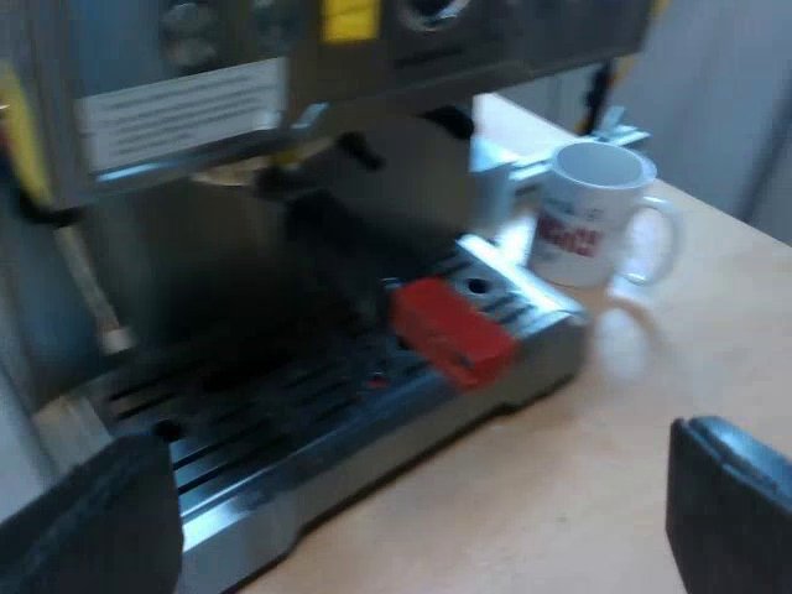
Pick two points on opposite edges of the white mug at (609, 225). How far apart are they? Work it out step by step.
Actual span ≈ 11.4 cm
Edge pixels: (598, 285), (624, 148)
Span in pixels = √((624 − 598)² + (285 − 148)²) = 139 px
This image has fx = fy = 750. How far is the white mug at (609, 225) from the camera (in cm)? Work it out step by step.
Distance from the camera = focal length × actual span ÷ span in pixels = 750 × 11.4 ÷ 139 = 61.5 cm
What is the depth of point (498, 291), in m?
0.512
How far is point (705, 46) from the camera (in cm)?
141.1
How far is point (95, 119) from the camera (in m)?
0.231
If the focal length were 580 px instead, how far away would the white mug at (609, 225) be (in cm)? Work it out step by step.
Distance from the camera = focal length × actual span ÷ span in pixels = 580 × 11.4 ÷ 139 = 47.6 cm
